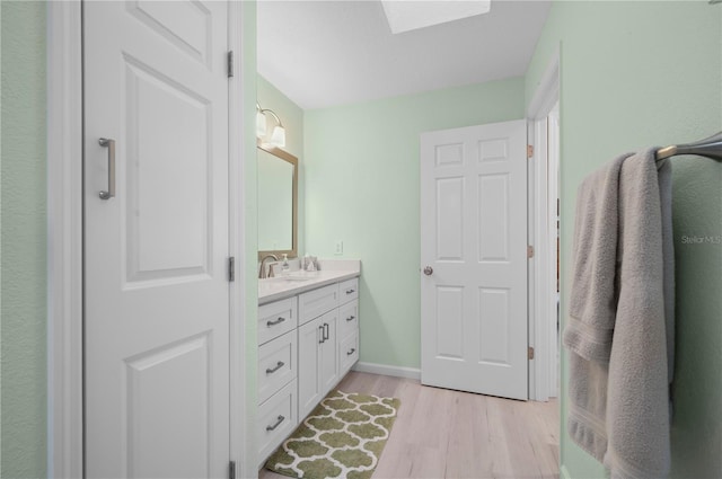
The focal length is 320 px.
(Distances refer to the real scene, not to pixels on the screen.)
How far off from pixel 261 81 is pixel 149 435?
7.52 ft

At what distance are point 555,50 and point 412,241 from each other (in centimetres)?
156

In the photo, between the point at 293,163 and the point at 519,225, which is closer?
the point at 519,225

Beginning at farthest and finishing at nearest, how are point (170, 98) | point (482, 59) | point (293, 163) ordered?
1. point (293, 163)
2. point (482, 59)
3. point (170, 98)

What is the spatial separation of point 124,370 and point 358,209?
85.8 inches

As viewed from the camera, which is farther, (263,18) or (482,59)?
(482,59)

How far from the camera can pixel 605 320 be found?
71cm

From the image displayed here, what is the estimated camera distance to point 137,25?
0.88 m

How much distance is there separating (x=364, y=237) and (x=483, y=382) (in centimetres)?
147

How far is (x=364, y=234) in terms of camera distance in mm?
2822

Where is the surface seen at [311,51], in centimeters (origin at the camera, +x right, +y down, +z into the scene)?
(-32, -123, 207)

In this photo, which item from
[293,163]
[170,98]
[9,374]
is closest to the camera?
[9,374]

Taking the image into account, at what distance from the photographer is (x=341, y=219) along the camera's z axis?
2895mm

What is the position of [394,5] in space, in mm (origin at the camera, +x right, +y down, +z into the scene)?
(182, -1281, 1726)

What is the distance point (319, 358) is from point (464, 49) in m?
2.24

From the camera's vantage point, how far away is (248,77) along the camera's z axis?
4.23ft

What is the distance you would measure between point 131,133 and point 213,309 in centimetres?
61

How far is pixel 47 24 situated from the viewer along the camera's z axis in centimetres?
69

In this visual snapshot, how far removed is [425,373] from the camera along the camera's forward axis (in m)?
2.52

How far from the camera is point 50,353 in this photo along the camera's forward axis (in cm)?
68

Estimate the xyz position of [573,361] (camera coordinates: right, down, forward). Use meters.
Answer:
(0.59, 0.34, 0.87)

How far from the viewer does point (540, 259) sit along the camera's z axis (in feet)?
7.34
